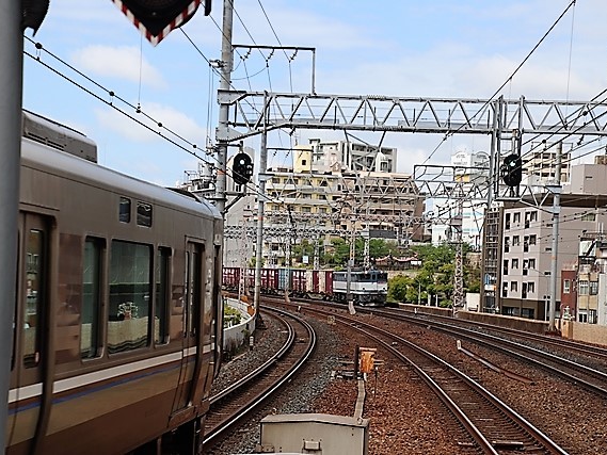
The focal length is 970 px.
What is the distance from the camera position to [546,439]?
1218cm

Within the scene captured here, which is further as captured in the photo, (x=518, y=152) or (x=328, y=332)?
(x=328, y=332)

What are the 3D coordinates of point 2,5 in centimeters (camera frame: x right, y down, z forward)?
(-87, -64, 281)

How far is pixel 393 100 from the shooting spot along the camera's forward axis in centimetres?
2511

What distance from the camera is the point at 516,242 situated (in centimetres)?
7014

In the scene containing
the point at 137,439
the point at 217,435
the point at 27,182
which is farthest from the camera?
the point at 217,435

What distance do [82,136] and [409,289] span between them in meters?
72.6

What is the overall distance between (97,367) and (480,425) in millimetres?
8752

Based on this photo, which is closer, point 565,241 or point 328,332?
point 328,332

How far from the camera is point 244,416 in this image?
13.3m

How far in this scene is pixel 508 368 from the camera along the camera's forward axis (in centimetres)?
2310

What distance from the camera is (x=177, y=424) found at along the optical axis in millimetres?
8237

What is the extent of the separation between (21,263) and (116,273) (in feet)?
4.83

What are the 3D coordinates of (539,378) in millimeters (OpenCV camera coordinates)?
(5064, 3254, 20854)

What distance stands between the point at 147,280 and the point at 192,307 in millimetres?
1371

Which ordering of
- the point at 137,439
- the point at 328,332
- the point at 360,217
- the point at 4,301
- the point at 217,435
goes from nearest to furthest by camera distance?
the point at 4,301
the point at 137,439
the point at 217,435
the point at 328,332
the point at 360,217

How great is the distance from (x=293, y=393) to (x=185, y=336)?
8920 millimetres

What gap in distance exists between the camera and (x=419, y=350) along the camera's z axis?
26.6m

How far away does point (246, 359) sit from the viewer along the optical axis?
23259 mm

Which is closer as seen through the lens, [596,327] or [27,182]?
[27,182]

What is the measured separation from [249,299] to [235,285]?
2076 cm

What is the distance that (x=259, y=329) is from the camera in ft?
107

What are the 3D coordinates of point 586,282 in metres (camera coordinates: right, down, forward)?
(15.39, 3.02, 52.86)
